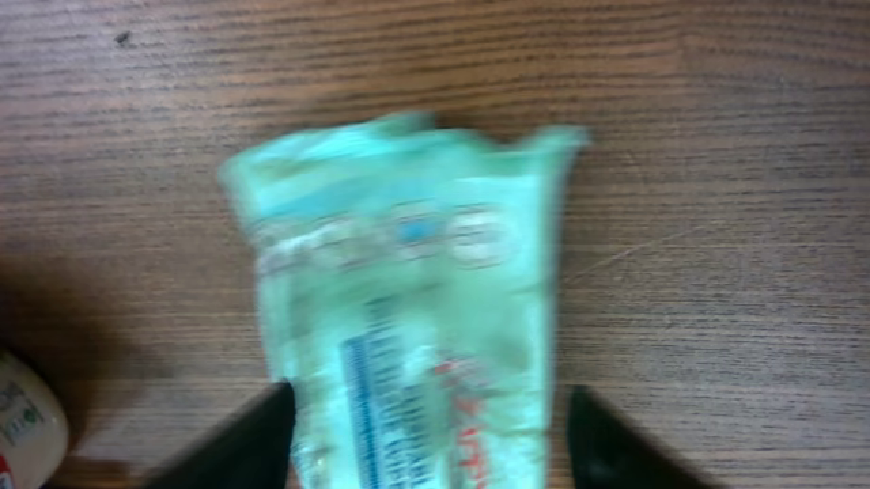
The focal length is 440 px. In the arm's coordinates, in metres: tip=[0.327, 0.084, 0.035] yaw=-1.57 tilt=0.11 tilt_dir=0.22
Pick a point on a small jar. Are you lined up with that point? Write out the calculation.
Small jar: pixel (34, 429)
Where the gripper would land: (434, 308)
Gap right in the image ≈ -0.133 m
Gap up in the image ≈ -0.043 m
Image right, in the arm's axes = (cos(yaw), sin(yaw)) = (cos(-1.57), sin(-1.57)) = (0.001, -1.000)
Image up, in the arm's axes = (-sin(yaw), cos(yaw)) = (1.000, 0.001)
Move = gap right × image right + gap up × image up = -0.133 × (0.001, -1.000) + (-0.043) × (1.000, 0.001) = (-0.043, 0.133) m
Goal = tip + move = (0.327, 0.084) + (-0.043, 0.133) = (0.284, 0.217) m
Length of the move = √((-0.043)² + 0.133²) = 0.140 m
Lined up (within 0.02 m)? 0.140 ≥ 0.02, so no
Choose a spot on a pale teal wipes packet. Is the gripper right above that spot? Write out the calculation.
Pale teal wipes packet: pixel (397, 211)
Where the gripper would land: (434, 308)
Gap right in the image ≈ -0.008 m
Gap up in the image ≈ 0.038 m
Image right, in the arm's axes = (cos(yaw), sin(yaw)) = (cos(-1.57), sin(-1.57)) = (0.001, -1.000)
Image up, in the arm's axes = (-sin(yaw), cos(yaw)) = (1.000, 0.001)
Move = gap right × image right + gap up × image up = -0.008 × (0.001, -1.000) + 0.038 × (1.000, 0.001) = (0.038, 0.008) m
Goal = tip + move = (0.327, 0.084) + (0.038, 0.008) = (0.365, 0.092) m
Length of the move = √(0.038² + 0.008²) = 0.039 m
Lined up (within 0.02 m)? 0.039 ≥ 0.02, so no
